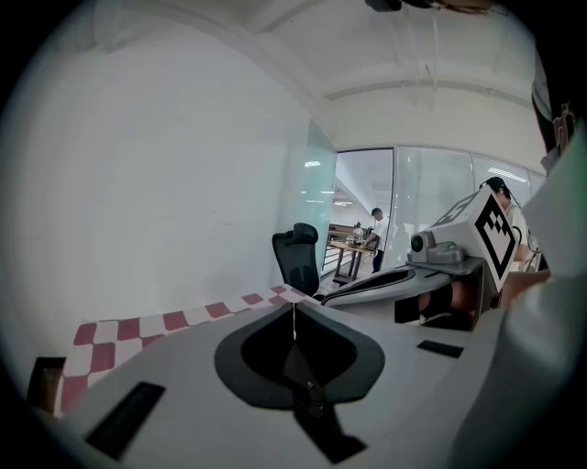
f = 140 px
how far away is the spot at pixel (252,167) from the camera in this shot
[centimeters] Looks like 103.4 centimeters.
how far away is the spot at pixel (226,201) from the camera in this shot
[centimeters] Looks like 92.9 centimeters.
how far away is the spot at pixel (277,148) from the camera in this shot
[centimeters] Looks like 118.1 centimeters.
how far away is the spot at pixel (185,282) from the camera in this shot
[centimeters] Looks like 76.9 centimeters.
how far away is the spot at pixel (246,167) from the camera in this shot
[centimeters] Looks like 99.3 centimeters.
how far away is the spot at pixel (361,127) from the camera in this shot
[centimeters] Looks like 171.8 centimeters.
